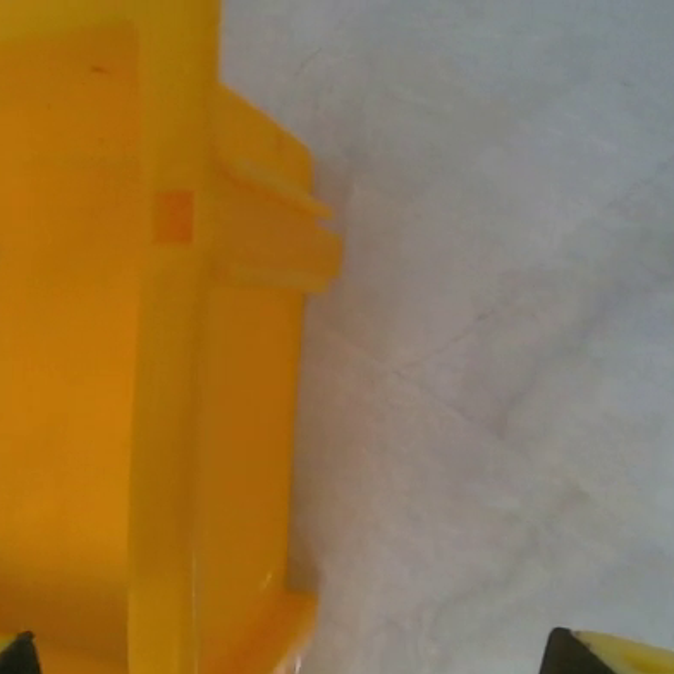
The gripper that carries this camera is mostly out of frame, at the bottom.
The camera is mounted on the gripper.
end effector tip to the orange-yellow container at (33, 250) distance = 5.7 in
